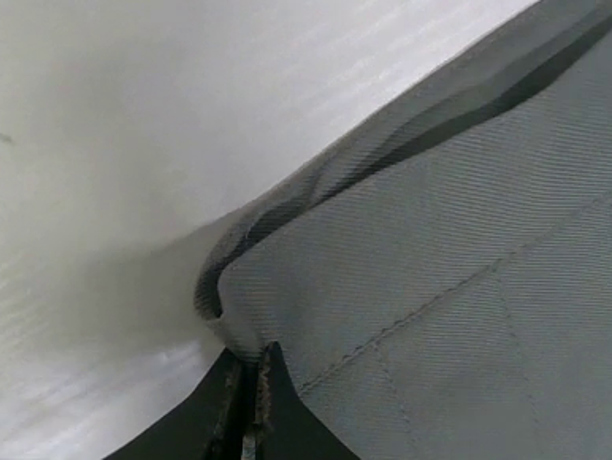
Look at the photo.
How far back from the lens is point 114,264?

14.1 centimeters

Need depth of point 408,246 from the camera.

16.8 centimeters

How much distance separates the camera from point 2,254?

13.1 centimeters

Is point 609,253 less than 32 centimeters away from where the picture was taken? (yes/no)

Yes

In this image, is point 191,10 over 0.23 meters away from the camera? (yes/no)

No

